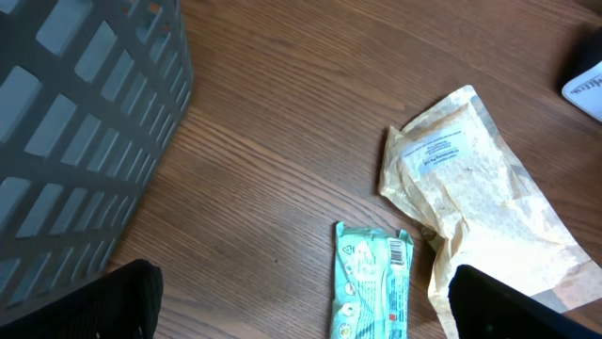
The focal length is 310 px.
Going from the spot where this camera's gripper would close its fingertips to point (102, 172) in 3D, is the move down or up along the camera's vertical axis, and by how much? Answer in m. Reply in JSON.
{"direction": "up", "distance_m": 0.032}

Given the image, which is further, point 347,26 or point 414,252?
point 347,26

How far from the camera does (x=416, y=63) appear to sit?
36.6 centimetres

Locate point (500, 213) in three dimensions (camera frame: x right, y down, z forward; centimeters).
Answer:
(18.8, 4.0, 28.7)

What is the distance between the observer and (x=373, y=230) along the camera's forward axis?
318mm

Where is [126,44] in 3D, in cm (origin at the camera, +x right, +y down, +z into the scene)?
(-8.9, -6.4, 15.3)

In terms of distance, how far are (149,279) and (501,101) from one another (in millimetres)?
418

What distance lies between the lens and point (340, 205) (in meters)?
0.324

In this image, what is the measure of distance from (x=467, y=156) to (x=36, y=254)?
1.111ft

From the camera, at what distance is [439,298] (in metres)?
0.284

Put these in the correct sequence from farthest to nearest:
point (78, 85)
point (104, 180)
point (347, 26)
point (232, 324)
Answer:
point (347, 26) → point (232, 324) → point (104, 180) → point (78, 85)

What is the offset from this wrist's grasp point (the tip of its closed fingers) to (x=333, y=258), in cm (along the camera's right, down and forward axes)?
(3.3, 5.6, 21.8)

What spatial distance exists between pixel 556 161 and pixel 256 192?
1.173 ft

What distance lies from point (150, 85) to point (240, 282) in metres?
0.198

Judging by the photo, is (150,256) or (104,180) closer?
(104,180)

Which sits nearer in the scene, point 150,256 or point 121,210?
point 121,210

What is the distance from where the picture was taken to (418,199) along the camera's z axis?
29.7cm

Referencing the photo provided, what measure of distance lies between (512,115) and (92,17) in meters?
0.420

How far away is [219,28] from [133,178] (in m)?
0.202

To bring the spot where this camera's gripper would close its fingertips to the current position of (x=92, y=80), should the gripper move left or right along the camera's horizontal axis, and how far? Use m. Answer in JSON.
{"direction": "left", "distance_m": 0.095}

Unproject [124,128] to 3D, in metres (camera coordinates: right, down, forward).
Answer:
(-0.110, -0.026, 0.188)

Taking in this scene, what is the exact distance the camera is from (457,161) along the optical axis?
0.298 m

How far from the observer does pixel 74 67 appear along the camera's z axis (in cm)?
12.5

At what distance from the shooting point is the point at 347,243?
29.9 centimetres

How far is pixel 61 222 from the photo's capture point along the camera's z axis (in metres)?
0.164

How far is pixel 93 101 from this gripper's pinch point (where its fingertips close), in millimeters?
131

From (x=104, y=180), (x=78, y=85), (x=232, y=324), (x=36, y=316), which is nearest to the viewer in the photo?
(x=36, y=316)
